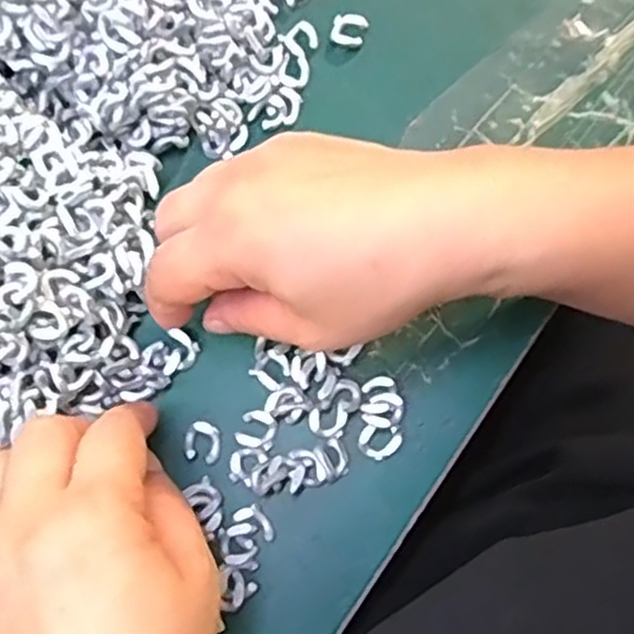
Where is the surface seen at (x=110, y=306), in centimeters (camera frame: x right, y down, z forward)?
(-8.1, -0.4, 28.5)

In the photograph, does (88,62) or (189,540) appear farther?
(88,62)

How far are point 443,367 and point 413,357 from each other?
0.01 meters

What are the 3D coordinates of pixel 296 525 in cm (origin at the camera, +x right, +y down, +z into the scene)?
(-0.8, 8.2, 27.8)

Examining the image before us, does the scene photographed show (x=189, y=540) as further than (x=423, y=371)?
No

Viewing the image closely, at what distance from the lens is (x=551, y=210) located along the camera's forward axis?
0.725ft

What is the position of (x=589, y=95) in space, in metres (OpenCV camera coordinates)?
(0.121, -0.097, 0.321)

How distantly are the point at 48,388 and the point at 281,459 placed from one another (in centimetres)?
9.3

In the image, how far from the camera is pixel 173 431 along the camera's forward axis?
288 mm

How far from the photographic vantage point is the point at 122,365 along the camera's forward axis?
28.4cm

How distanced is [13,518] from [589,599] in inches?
6.65

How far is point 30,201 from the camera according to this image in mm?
279

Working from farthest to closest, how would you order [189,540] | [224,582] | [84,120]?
[84,120] → [224,582] → [189,540]

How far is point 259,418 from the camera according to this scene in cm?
28.6

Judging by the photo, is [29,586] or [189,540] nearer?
[29,586]

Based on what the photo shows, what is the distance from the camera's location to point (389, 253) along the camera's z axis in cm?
21.9

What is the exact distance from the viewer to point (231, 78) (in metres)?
0.32

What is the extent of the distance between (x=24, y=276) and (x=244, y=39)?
14.2cm

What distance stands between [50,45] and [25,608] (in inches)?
8.74

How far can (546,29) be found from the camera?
0.33 metres

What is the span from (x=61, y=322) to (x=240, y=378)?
0.237ft

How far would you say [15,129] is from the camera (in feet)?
0.94

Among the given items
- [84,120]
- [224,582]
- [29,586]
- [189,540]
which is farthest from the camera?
[84,120]
